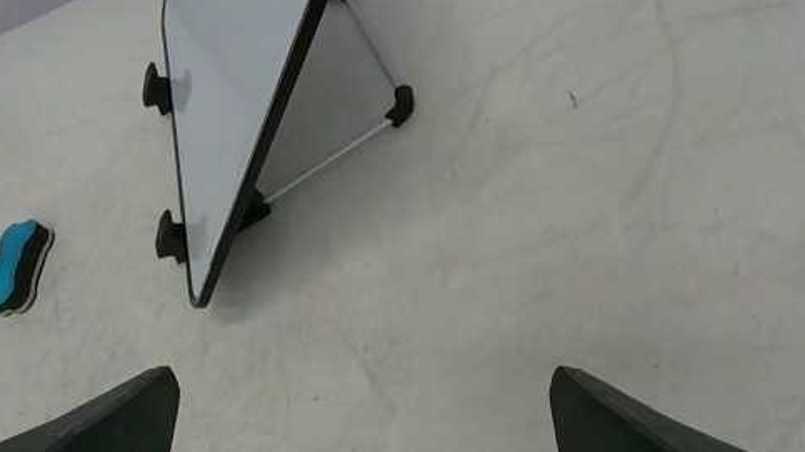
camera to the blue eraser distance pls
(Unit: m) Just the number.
0.484
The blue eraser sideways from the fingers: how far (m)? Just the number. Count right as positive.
-0.255
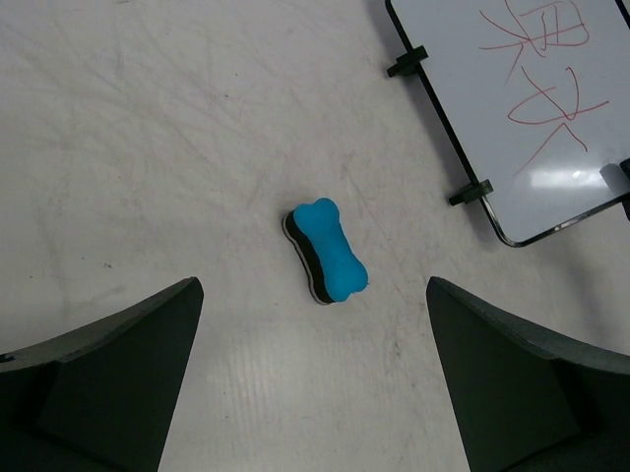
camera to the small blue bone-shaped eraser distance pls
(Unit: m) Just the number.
0.263
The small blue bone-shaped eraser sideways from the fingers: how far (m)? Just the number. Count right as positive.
0.016
